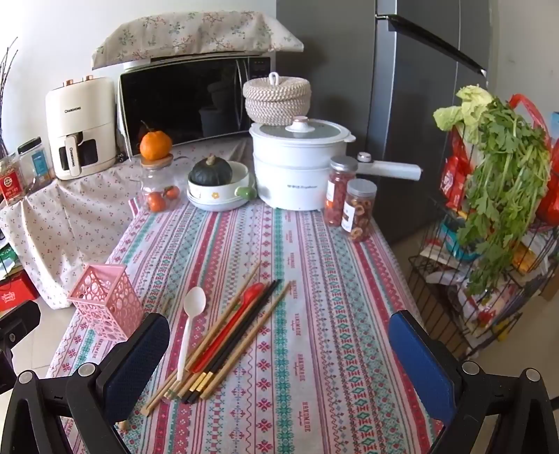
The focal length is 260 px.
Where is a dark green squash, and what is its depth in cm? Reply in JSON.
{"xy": [212, 170], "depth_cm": 57.6}
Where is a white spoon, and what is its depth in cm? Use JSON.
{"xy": [195, 300], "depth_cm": 38.6}
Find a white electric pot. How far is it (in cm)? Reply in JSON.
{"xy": [292, 156], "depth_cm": 51.7}
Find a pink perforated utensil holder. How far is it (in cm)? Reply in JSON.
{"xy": [119, 308], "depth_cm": 29.4}
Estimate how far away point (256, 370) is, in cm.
30.4
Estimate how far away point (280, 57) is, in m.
0.721
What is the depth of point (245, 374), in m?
0.298
